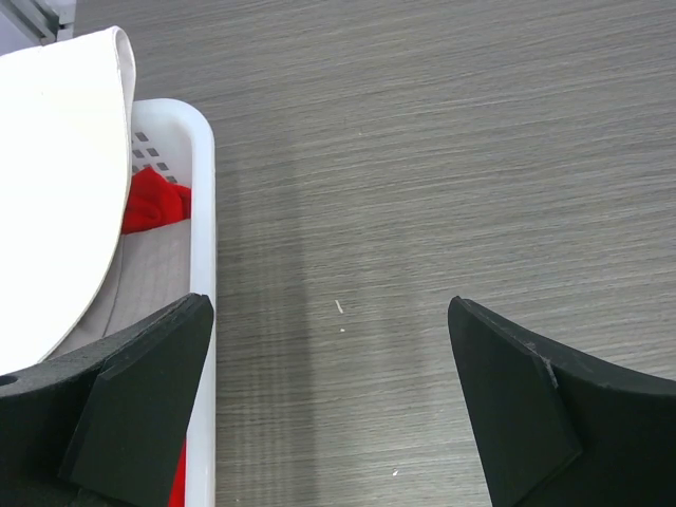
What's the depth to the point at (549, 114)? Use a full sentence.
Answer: From the viewpoint of this photo, the point at (549, 114) is 0.33 m away.
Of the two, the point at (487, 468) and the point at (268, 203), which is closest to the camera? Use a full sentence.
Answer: In the comparison between the point at (487, 468) and the point at (268, 203), the closer to the camera is the point at (487, 468).
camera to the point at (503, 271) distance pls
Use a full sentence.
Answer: The point at (503, 271) has a depth from the camera of 0.30 m.
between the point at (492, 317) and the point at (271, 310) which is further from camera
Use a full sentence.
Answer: Of the point at (492, 317) and the point at (271, 310), the more distant from the viewpoint is the point at (271, 310).
